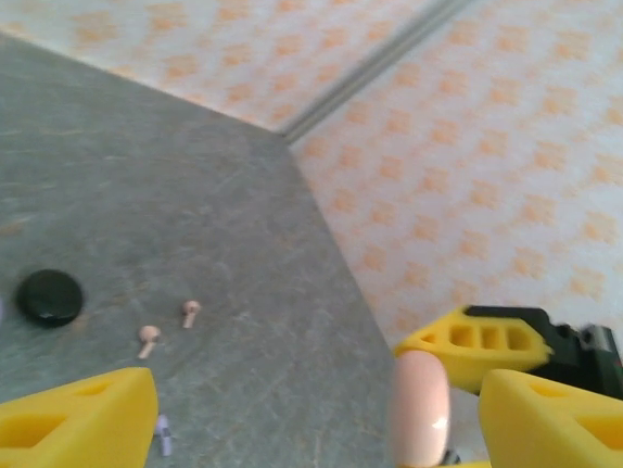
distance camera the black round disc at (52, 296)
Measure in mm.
338 millimeters.
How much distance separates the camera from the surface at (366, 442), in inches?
23.4 inches.
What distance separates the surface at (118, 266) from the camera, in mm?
426 millimeters.
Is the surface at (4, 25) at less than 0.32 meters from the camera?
No.
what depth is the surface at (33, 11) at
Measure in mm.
484 millimeters.
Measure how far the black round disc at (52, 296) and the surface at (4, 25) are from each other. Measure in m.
0.347 meters.
